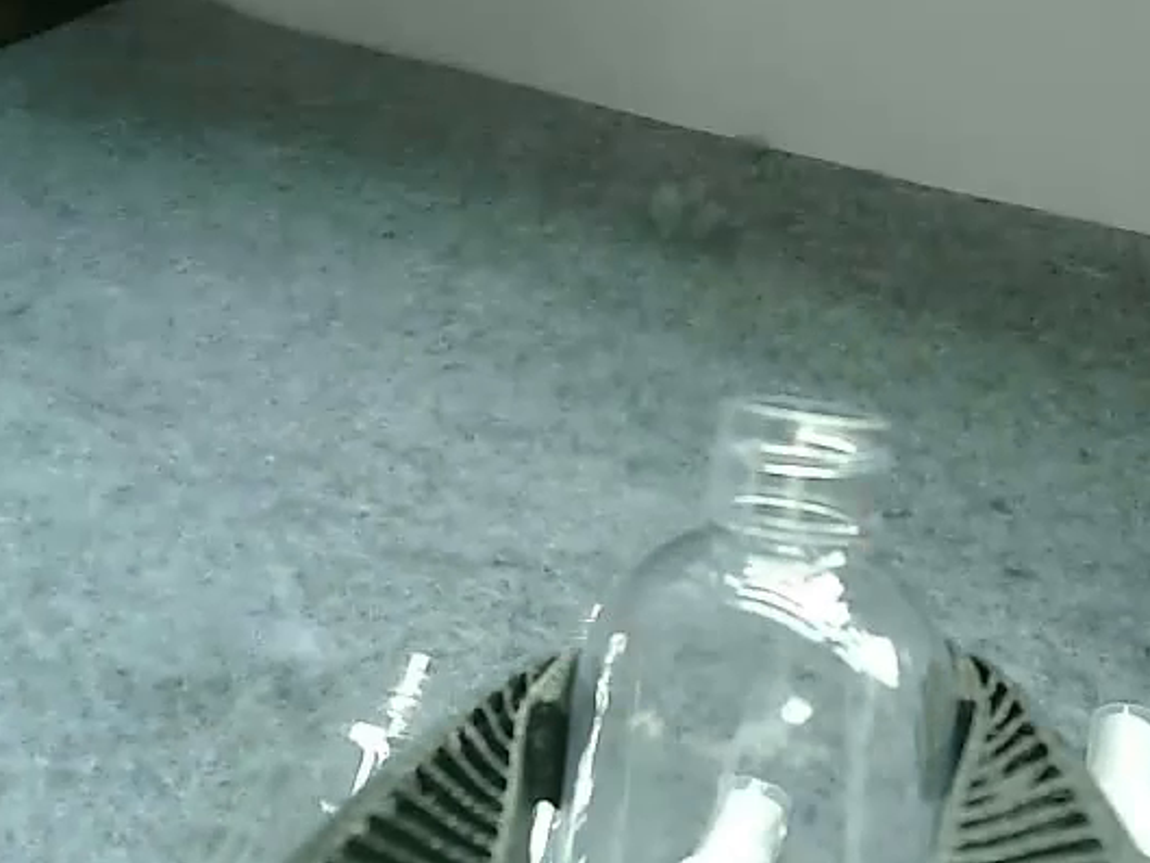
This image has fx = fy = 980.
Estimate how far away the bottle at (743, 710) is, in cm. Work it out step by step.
Real span: about 4.4 cm
Opposite edges: (574, 689), (953, 738)
Apparent span = sqrt((953 - 574)^2 + (738 - 689)^2) = 382 px
Distance from the camera = focal length * real span / apparent span = 980 * 4.4 / 382 = 11.3 cm
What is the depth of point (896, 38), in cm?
43.2
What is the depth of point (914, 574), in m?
0.29
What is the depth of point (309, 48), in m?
0.58
